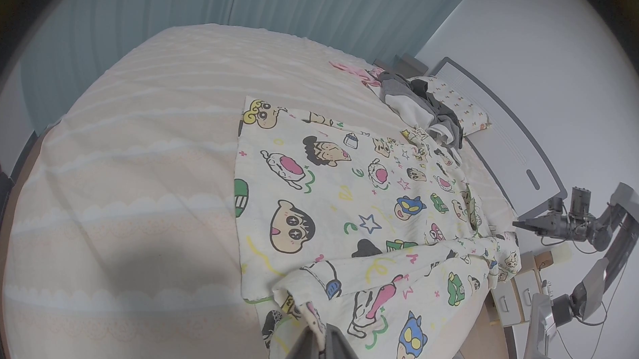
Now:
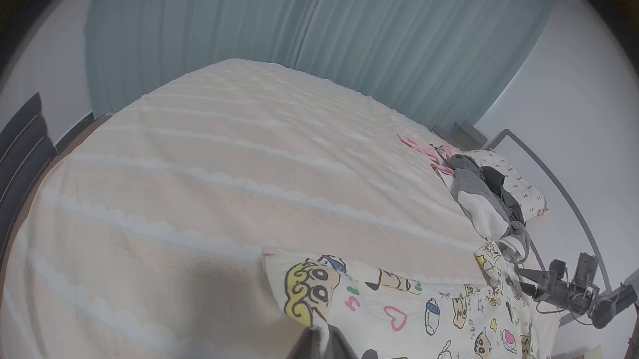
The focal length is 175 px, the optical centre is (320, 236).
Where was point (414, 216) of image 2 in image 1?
[339, 101]
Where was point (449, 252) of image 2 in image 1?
[372, 122]
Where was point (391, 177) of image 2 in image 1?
[320, 83]
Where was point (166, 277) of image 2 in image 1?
[182, 123]
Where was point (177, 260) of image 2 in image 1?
[187, 117]
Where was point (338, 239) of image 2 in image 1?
[282, 105]
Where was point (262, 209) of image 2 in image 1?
[233, 95]
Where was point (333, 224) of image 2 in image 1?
[278, 100]
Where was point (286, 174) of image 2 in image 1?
[243, 82]
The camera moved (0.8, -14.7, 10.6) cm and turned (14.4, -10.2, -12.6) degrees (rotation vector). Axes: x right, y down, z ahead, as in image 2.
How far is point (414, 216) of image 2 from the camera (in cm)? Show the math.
Same point in image 1: (339, 101)
Lens distortion: too large to triangulate
Depth by eye ~ 25.0 cm
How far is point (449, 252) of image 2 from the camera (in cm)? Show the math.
Same point in image 1: (372, 122)
Lens distortion: too large to triangulate
Depth by eye ~ 23.7 cm
